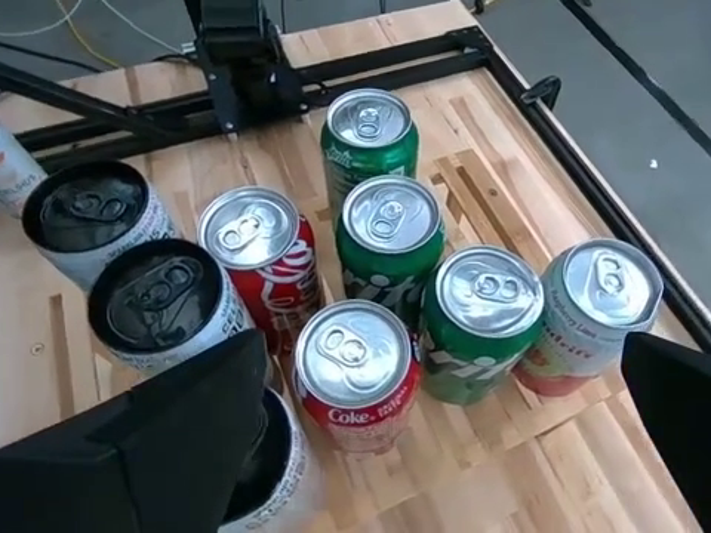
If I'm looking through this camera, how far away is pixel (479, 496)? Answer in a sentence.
The distance from the camera to pixel (479, 496) comes out to 45.2 cm.
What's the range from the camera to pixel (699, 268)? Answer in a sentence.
In this image, the depth of pixel (699, 268) is roughly 149.2 cm.
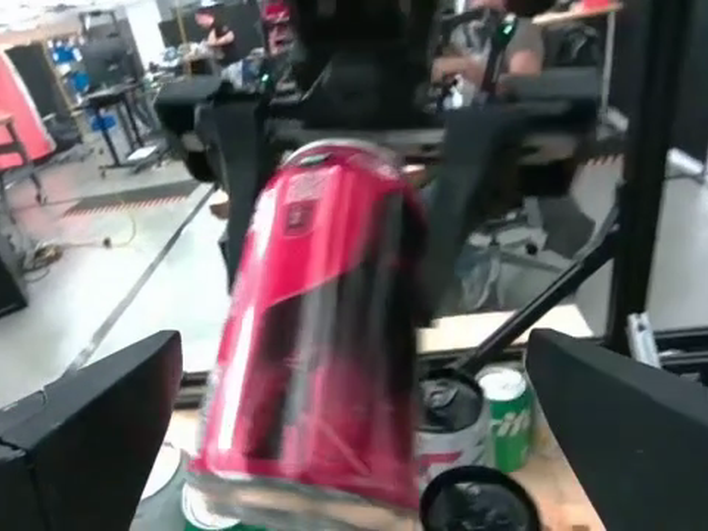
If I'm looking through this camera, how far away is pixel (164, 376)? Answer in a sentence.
The distance from the camera to pixel (164, 376) comes out to 9.4 cm.
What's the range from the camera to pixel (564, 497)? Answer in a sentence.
In this image, the depth of pixel (564, 497) is roughly 56.5 cm.
